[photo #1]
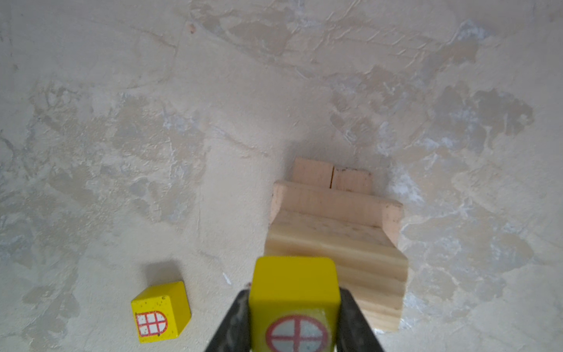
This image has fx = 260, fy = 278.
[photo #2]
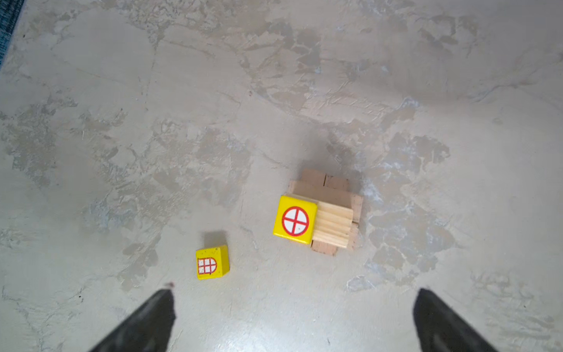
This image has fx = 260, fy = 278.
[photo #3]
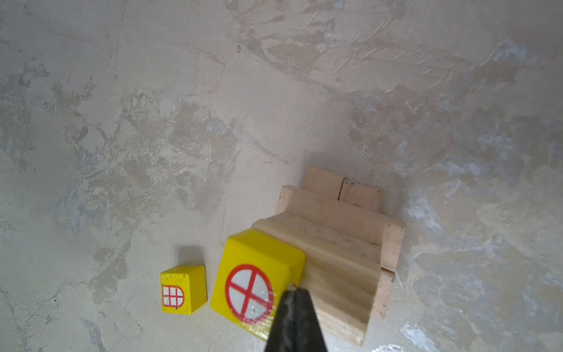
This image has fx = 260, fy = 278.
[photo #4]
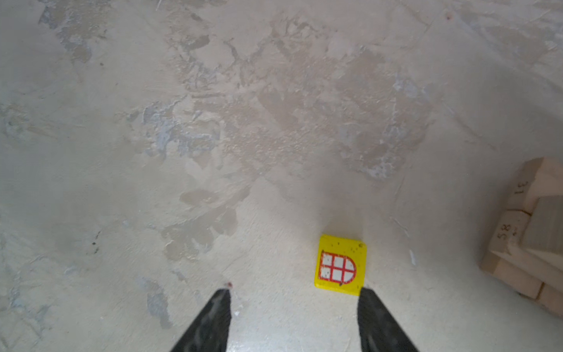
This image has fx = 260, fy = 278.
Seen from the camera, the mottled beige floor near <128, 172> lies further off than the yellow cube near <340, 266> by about 5.3 cm.
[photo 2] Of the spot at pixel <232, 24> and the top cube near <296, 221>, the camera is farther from the spot at pixel <232, 24>.
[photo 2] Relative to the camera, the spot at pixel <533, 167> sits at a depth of 24.6 cm.
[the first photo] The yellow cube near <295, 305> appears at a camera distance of 8.6 cm.
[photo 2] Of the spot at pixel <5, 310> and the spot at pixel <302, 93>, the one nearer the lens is the spot at pixel <302, 93>.
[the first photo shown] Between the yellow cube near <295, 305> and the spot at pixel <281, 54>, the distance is 14.6 cm.
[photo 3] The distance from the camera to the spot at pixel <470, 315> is 15.3 cm.
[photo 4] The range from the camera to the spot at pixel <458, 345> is 16.2 cm.
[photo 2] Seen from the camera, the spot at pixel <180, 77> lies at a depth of 34.2 cm.
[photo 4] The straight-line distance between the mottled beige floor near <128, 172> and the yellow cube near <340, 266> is 17.3 cm.
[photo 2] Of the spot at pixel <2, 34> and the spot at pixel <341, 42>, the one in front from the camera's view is the spot at pixel <341, 42>.
